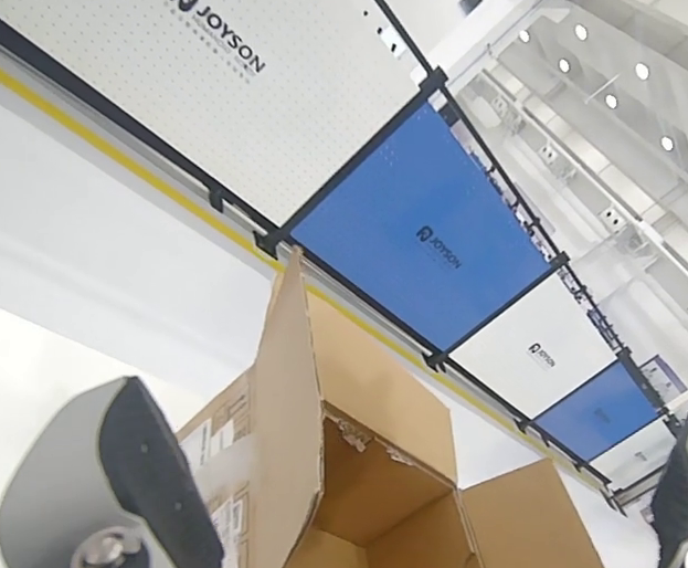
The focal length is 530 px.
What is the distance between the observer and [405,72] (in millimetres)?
2498

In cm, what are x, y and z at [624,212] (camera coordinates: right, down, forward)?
(417.4, -111.1, 773.2)

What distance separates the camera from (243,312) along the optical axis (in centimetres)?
228.0

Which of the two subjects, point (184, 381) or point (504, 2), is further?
point (504, 2)

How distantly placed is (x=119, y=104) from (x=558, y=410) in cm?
392.7

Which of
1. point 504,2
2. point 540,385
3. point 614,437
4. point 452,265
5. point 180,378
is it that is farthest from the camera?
point 504,2

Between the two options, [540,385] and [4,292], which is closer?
[4,292]

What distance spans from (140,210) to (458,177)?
1551 mm

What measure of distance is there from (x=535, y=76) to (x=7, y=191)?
8.940 meters

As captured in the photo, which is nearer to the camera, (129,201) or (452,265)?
(129,201)

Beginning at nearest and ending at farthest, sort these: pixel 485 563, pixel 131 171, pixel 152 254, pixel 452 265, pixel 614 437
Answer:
pixel 485 563
pixel 152 254
pixel 131 171
pixel 452 265
pixel 614 437

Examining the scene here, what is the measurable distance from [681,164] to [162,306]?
28.032 feet

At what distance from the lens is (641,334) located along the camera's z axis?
7.399m

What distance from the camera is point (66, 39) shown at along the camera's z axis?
7.348ft

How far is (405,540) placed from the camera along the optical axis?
0.587m

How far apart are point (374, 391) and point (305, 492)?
1.066 feet

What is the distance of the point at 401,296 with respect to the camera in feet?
10.869

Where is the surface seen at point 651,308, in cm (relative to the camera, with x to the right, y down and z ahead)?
(458.5, 30.4, 746.1)

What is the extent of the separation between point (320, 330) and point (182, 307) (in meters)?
1.531

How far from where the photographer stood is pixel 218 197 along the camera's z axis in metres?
2.707

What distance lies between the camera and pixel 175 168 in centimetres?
271.1

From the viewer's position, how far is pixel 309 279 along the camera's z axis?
3077mm

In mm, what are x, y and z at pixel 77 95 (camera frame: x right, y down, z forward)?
(-1033, -720, 2345)
